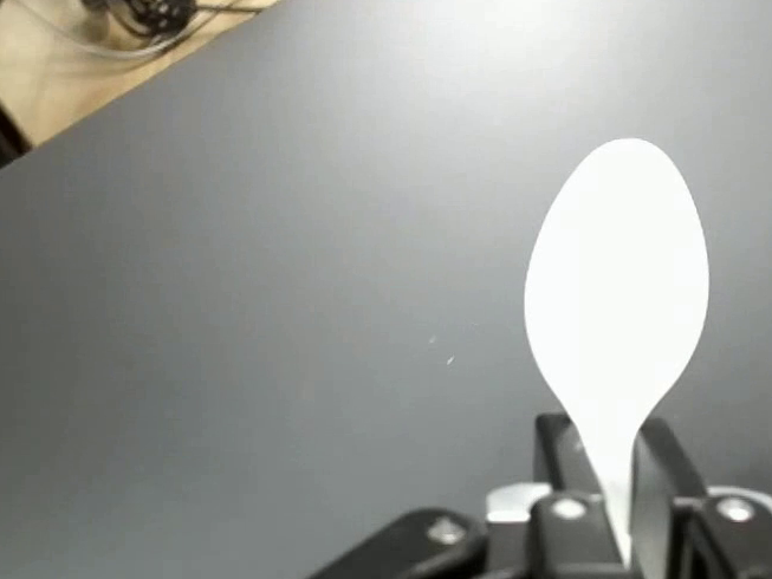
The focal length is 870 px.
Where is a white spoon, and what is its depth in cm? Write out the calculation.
Position in the image: (617, 272)
Endpoints: (525, 315), (685, 366)
Size in pixels = √((685 - 525)² + (366 - 315)²) = 168 px
Physical size ≈ 3.2 cm
Distance = focal length · physical size / size in pixels = 870 · 3.2 / 168 = 16.6 cm
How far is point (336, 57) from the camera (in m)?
0.456
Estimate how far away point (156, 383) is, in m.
0.403
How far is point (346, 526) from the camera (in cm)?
39.0
